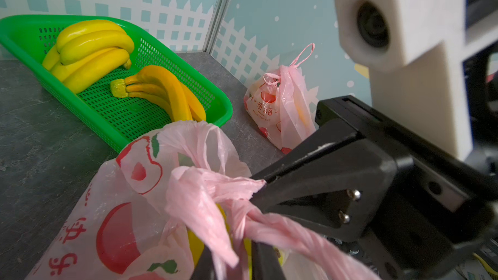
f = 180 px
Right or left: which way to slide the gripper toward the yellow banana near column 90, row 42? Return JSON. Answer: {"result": "left"}
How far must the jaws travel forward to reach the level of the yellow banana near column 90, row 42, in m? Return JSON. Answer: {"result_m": 0.329}
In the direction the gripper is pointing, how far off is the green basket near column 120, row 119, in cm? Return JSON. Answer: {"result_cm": 30.2}
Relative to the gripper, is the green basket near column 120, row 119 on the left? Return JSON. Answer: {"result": true}
